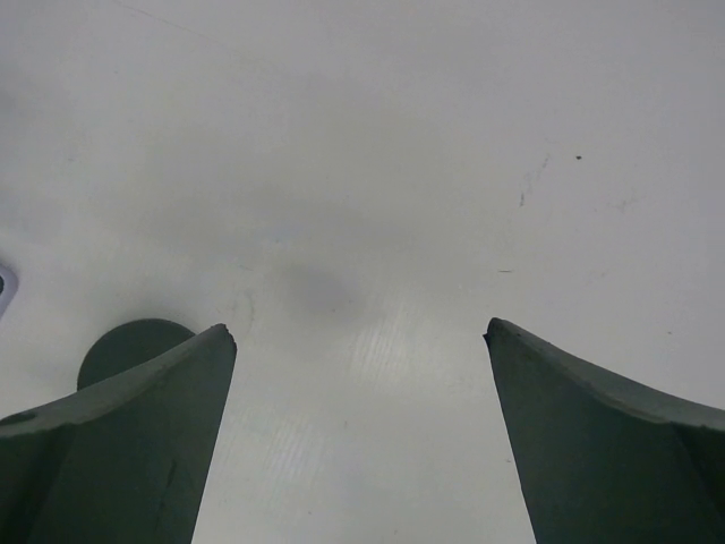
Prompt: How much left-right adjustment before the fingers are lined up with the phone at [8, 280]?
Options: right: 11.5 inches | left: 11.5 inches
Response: left: 11.5 inches

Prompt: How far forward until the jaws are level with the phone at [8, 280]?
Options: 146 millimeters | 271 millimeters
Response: 146 millimeters

